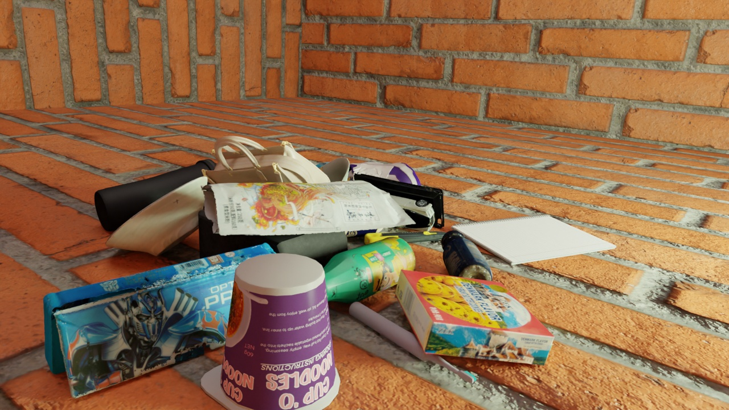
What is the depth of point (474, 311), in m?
0.598
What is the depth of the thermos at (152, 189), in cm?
95.2
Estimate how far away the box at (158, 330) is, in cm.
56.0
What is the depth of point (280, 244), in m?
0.747
